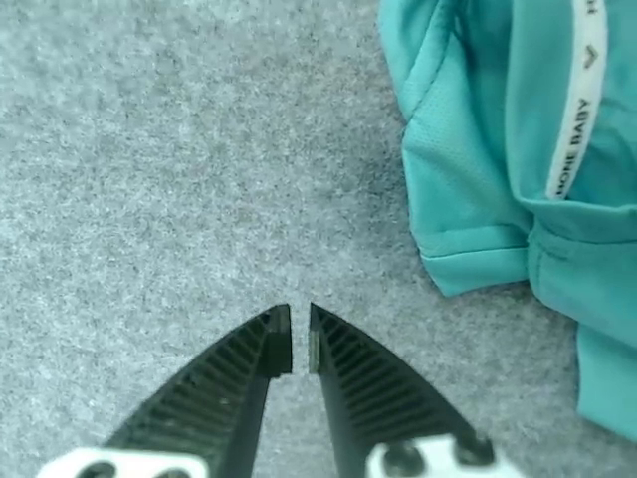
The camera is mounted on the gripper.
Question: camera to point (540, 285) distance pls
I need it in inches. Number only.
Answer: 5.8

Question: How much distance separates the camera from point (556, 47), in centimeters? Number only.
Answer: 10.8

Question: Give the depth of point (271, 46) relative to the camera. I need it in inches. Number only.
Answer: 6.3

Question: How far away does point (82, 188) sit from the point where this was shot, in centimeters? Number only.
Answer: 18.0

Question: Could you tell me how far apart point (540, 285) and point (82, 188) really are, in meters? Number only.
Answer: 0.173

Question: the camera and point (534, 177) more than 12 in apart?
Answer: Nope.

